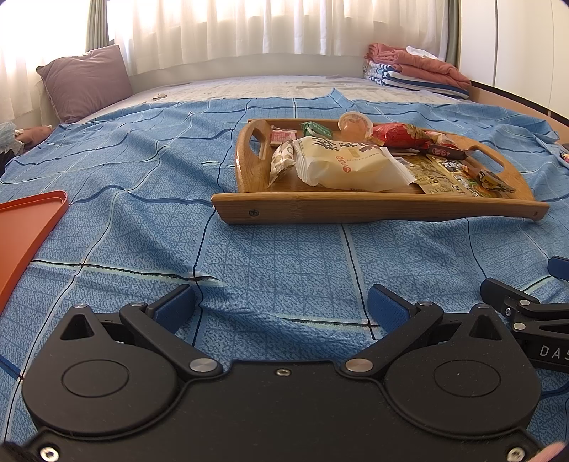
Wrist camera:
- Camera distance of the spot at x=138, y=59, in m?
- 1.28 m, roughly.
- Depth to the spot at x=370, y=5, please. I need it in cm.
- 119 cm from the camera.
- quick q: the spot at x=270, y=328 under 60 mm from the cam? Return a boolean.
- false
